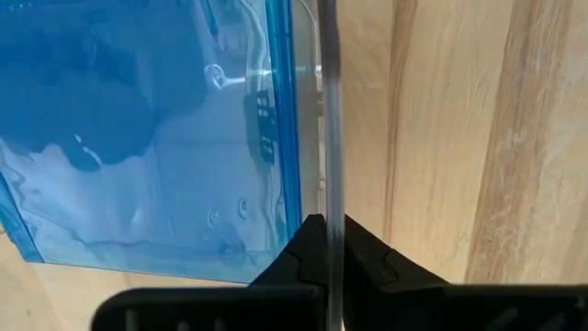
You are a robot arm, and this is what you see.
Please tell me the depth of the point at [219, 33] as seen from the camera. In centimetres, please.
14.4
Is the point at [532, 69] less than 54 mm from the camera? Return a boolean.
false
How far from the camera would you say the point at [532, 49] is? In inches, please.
4.8
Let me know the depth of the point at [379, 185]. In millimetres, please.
160
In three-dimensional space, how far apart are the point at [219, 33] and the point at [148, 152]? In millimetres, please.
82
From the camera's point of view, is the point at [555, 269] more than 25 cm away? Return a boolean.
false
